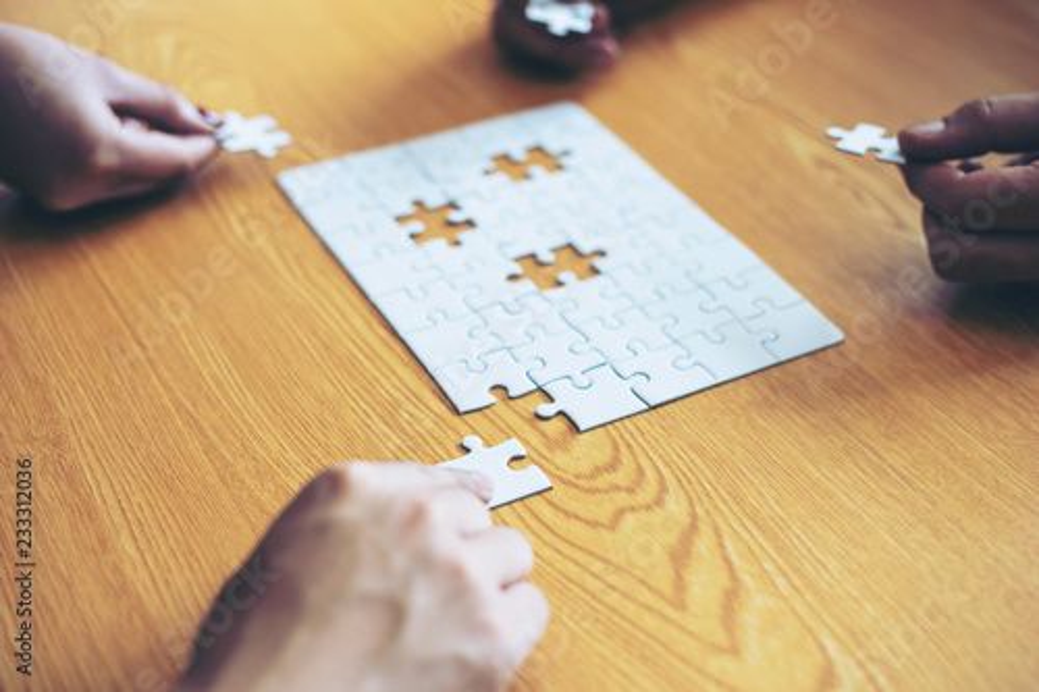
**Question:** Is the separation between pixel (x=703, y=67) and the camera under 50 cm? Return a boolean.
**Answer:** False

**Question:** camera to pixel (x=690, y=360) longer than camera to pixel (x=171, y=15)? Return a boolean.
**Answer:** False

**Question:** how far away is the white jigsaw puzzle piece at (x=501, y=470) from the camera in this shot
**Answer:** 44.9 cm

